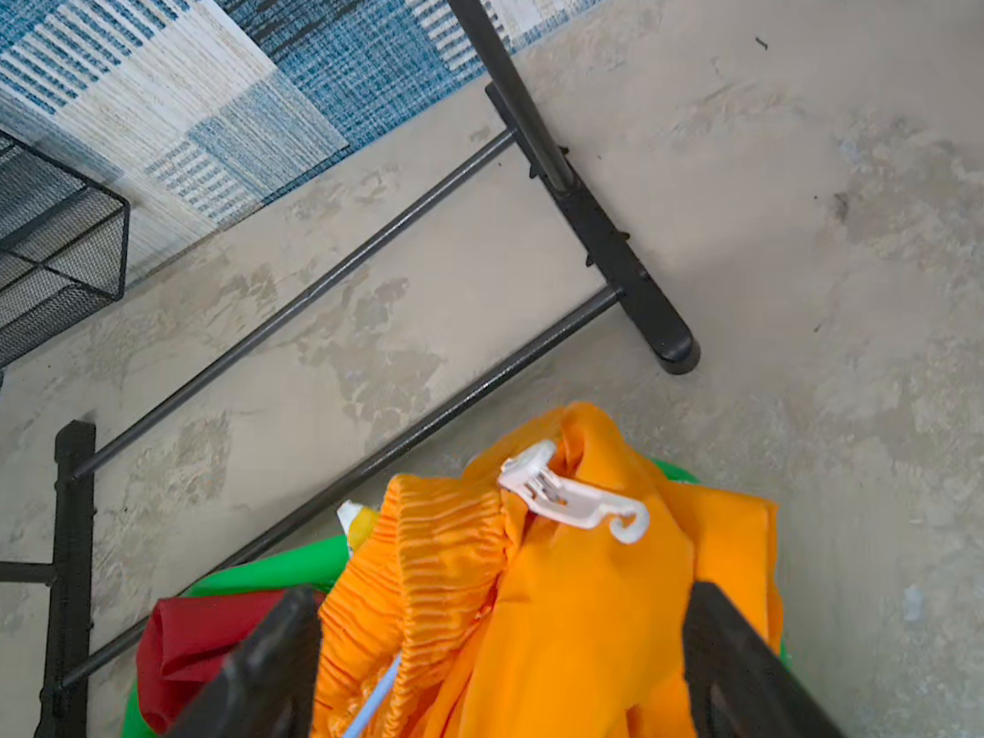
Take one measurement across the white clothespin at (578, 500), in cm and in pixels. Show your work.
Actual size ≈ 4.7 cm
Edges: (514, 457), (636, 540)
Size in pixels = √((636 − 514)² + (540 − 457)²) = 148 px
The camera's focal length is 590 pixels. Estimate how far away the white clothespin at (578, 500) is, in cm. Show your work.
Distance = focal length × actual size ÷ size in pixels = 590 × 4.7 ÷ 148 = 18.7 cm
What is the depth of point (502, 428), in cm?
43.3
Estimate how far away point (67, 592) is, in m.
0.547
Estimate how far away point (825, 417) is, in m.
0.342
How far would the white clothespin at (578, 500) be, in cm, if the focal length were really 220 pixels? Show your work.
Distance = focal length × actual size ÷ size in pixels = 220 × 4.7 ÷ 148 = 7.0 cm
